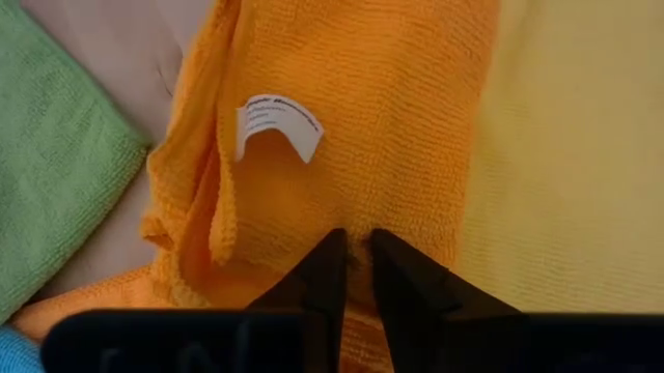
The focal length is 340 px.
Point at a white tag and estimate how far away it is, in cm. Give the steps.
Location: (271, 112)
Edges: (237, 126), (322, 129)
Size in the image = √((322 - 237)² + (129 - 126)²) = 85 px
Actual size ≈ 2.7 cm
Distance from the camera = focal length · actual size / size in the image = 340 · 2.7 / 85 = 10.8 cm
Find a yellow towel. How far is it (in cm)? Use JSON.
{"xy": [563, 247], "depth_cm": 11.5}
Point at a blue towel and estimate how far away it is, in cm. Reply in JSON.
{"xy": [19, 351], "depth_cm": 14.0}
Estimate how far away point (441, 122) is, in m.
0.117
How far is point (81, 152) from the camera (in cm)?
15.7
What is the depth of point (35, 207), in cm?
15.6
